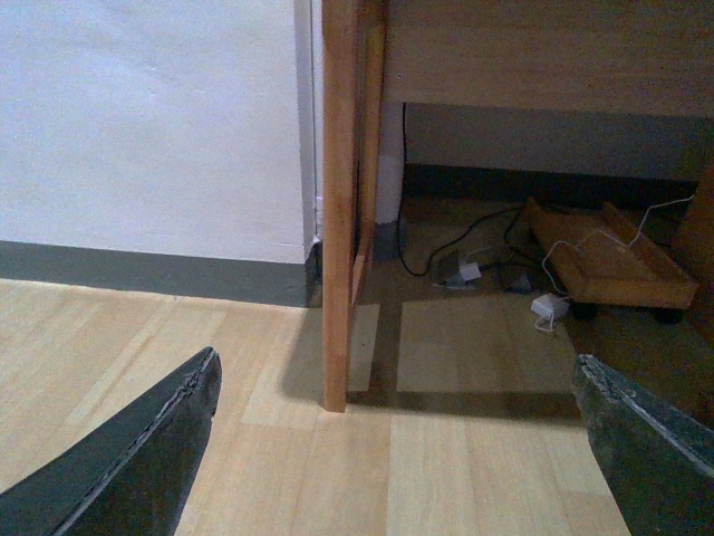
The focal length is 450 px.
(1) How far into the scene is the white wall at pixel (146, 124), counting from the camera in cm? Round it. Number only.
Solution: 78
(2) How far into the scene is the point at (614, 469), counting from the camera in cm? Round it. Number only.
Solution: 9
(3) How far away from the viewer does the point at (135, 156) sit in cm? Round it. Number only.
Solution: 81
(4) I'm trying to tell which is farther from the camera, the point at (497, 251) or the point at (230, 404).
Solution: point at (497, 251)
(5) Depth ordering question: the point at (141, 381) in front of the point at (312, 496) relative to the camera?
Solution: no
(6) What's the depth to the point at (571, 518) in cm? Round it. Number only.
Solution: 58
